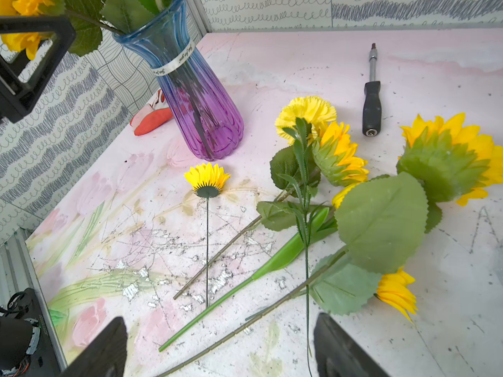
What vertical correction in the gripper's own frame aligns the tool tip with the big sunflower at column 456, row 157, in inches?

Up 0.8in

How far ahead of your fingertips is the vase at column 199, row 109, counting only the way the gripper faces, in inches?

11.7in

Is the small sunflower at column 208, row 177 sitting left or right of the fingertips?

Left

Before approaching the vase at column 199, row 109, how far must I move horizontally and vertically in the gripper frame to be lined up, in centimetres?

Left 2.7cm / up 3.4cm

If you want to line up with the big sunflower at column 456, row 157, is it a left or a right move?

Right

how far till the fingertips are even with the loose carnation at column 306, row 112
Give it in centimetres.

25.9cm

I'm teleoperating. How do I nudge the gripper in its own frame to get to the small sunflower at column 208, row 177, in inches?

Left 0.6in / down 2.1in / forward 10.4in

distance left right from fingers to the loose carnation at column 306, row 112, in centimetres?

Right 11.3cm

